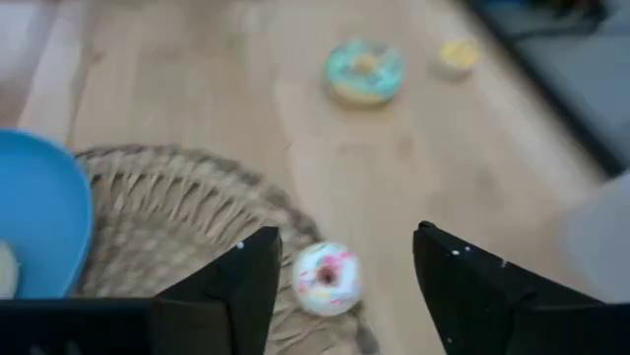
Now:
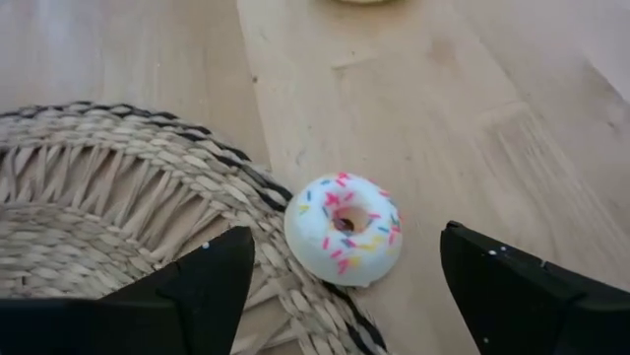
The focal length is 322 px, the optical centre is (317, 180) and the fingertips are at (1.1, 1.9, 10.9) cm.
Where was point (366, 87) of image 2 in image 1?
[358, 163]
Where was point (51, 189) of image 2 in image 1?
[155, 204]
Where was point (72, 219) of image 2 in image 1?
[172, 224]
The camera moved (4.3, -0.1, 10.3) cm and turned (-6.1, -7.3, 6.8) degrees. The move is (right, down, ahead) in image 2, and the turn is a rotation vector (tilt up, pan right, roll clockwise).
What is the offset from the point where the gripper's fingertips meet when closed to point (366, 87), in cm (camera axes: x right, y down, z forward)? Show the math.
In image 1: (358, 163)
Lens distortion: small
Without the rotation = (358, 163) rotated by (6.1, 7.3, -6.8) degrees = (397, 120)
Parallax in y = 120 − 87 = 33 px
Pixels from centre = 120 − 180 = -60 px
Depth = (focal length × move down − pixels from centre × move ahead) ÷ parallax = (322 × (-0.1) − (-60) × 10.3) ÷ 33 = (-32.2 − (-618)) ÷ 33 = 585.8 ÷ 33 = 17.8 cm
Right of the camera = (x − centre x) × depth ÷ focal length = (366 − 317) × 17.8 ÷ 322 = 2.7 cm
Down from the camera = (y − centre y) × depth ÷ focal length = (87 − 180) × 17.8 ÷ 322 = -5.1 cm
From the fingertips = (right, down, depth) − fingertips = (2.7, -5.1, 17.8) − (1.1, 1.9, 10.9) = (1.6, -7.0, 6.9) cm
Is that point where the fingertips would close? no
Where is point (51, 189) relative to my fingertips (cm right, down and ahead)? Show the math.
In image 1: (155, 204)
Lens distortion: small
Without the rotation = (155, 204) rotated by (6.1, 7.3, -6.8) degrees = (206, 185)
Parallax in x = 206 − 51 = 155 px
Pixels from centre = 206 − 317 = -111 px
Depth = (focal length × move right − pixels from centre × move ahead) ÷ parallax = (322 × 4.3 − (-111) × 10.3) ÷ 155 = (1384.6 − (-1143.3)) ÷ 155 = 2527.9 ÷ 155 = 16.3 cm
Right of the camera ≈ -13.7 cm
Down from the camera ≈ 0.5 cm
From the fingertips = (right, down, depth) − fingertips = (-13.7, 0.5, 16.3) − (1.1, 1.9, 10.9) = (-14.8, -1.4, 5.4) cm
Is that point where the fingertips would close? no
